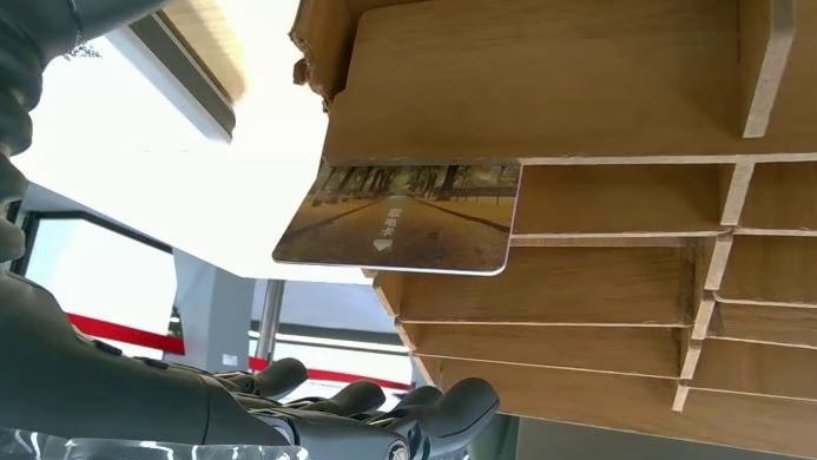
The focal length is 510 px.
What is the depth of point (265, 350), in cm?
207.2
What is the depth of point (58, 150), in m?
0.36
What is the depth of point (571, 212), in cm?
13.8
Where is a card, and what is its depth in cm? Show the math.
Location: (390, 217)
Edge pixels: (299, 208), (511, 219)
Size in pixels = √((511 − 299)² + (219 − 208)²) = 212 px
Real size ≈ 5.2 cm
Distance from the camera = focal length × real size / size in pixels = 510 × 5.2 / 212 = 12.5 cm
